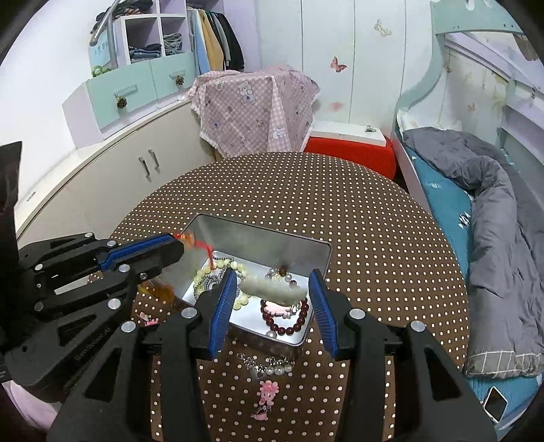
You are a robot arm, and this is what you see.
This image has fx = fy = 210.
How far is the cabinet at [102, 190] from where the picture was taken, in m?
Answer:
The depth is 0.590 metres.
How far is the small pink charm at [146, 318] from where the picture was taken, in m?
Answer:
The depth is 0.192 metres.
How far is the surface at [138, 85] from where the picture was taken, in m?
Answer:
The depth is 0.677 metres.
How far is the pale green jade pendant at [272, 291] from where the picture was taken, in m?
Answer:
The depth is 0.114 metres.
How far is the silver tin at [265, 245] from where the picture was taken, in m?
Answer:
The depth is 0.211 metres.
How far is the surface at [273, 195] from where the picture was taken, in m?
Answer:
The depth is 0.339 metres.
